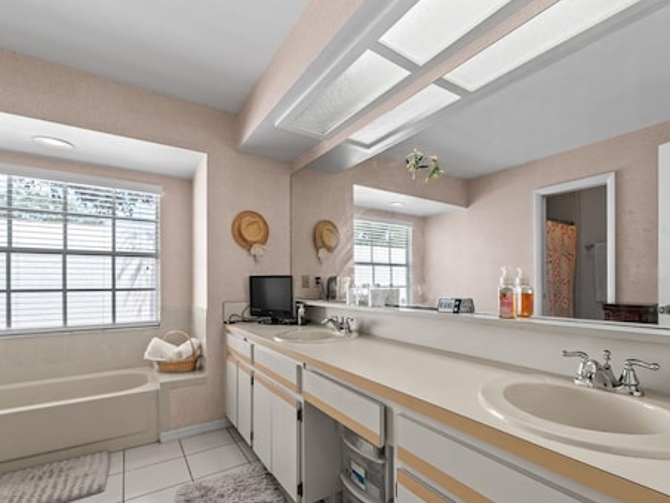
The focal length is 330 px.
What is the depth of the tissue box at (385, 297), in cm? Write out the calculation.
Endpoints: (368, 297), (399, 297)
True size: about 19.0 cm
Apparent size = 399 - 368 = 31 px
Distance = focal length * true size / apparent size = 330 * 19.0 / 31 = 202.3 cm
